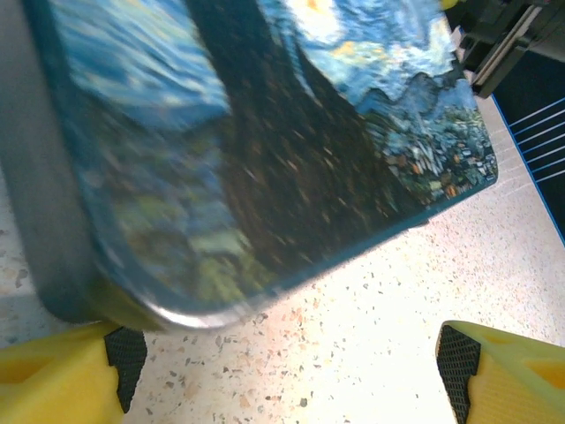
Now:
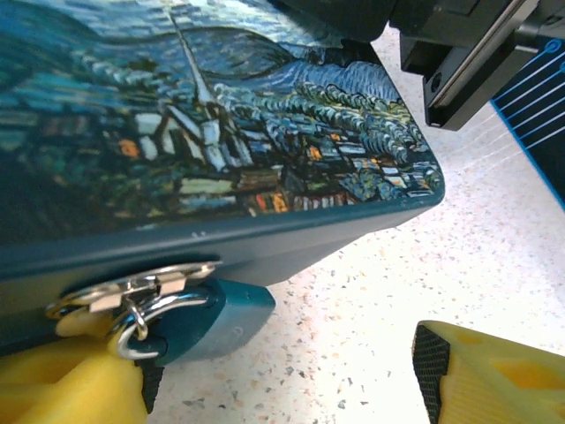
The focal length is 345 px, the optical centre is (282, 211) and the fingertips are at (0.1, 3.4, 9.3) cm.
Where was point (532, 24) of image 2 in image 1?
[526, 36]
